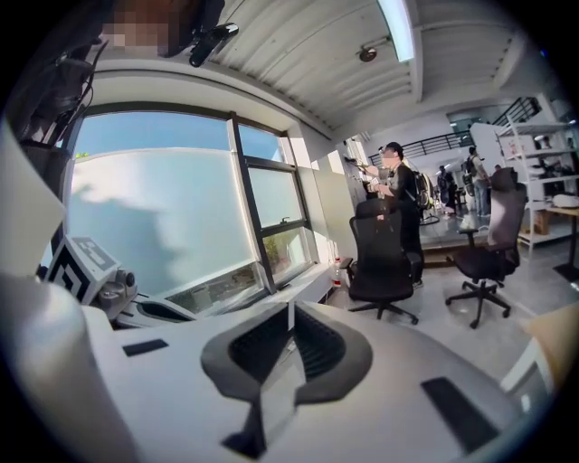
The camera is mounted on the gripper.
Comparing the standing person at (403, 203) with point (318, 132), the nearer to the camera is the standing person at (403, 203).
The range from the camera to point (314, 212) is 1.90 metres.
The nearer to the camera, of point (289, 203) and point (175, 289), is point (175, 289).
